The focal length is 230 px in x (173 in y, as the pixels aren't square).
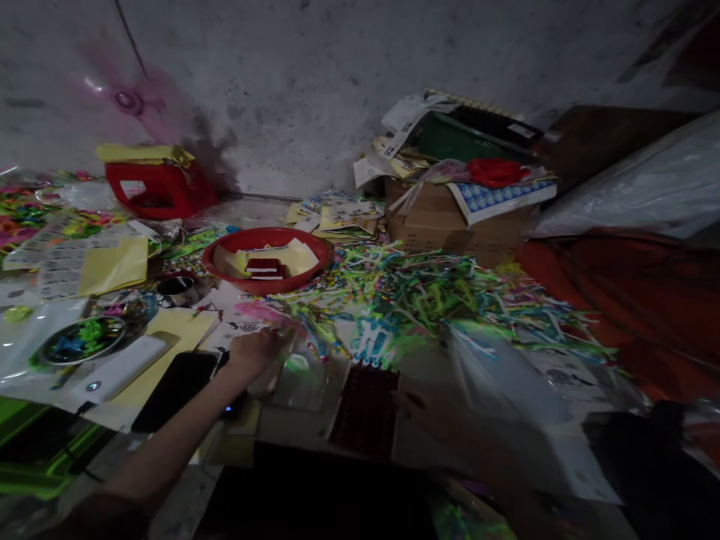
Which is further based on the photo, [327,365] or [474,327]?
[474,327]

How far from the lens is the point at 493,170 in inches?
24.19

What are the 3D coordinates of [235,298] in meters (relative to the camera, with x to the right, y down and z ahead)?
(-0.344, 0.105, 0.595)

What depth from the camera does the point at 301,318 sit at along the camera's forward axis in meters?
0.52

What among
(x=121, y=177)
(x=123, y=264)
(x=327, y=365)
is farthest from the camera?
(x=121, y=177)

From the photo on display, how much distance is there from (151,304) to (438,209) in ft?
2.84

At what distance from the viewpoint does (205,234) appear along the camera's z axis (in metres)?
0.82

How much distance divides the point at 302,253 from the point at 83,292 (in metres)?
0.62

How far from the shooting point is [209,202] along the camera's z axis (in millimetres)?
982

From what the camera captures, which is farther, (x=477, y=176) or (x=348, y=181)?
(x=348, y=181)

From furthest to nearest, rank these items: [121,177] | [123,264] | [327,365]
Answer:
[121,177], [123,264], [327,365]

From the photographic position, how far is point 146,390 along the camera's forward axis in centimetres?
36.1

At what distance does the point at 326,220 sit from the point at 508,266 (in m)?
0.70

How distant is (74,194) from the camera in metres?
0.72

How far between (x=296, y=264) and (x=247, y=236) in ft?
0.68

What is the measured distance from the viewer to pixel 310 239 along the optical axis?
69.7 centimetres

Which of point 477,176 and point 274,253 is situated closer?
point 477,176

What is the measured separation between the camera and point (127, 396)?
13.70 inches

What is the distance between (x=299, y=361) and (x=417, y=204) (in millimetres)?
636

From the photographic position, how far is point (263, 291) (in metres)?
0.60

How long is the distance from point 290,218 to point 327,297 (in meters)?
0.57

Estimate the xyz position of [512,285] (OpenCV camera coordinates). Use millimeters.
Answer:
(440, 63, 789)

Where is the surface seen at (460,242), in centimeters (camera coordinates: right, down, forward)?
(30.1, -11.5, 78.9)
